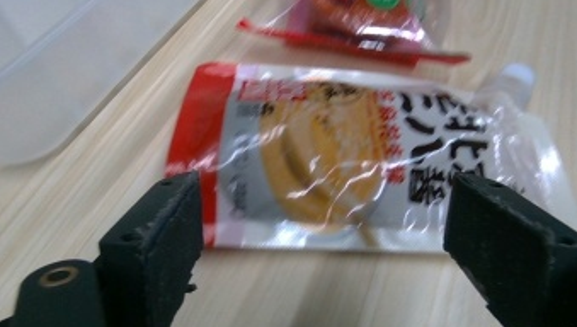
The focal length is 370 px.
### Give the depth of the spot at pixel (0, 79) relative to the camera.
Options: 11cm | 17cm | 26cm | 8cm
11cm

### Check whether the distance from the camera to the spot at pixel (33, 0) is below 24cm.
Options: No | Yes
Yes

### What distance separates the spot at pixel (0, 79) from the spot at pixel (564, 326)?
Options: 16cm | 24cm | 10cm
16cm

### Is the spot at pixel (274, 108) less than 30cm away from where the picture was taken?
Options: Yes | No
Yes

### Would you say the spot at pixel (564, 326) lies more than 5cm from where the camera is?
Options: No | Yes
Yes

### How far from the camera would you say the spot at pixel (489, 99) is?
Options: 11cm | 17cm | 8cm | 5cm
17cm

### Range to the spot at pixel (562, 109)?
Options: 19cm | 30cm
19cm

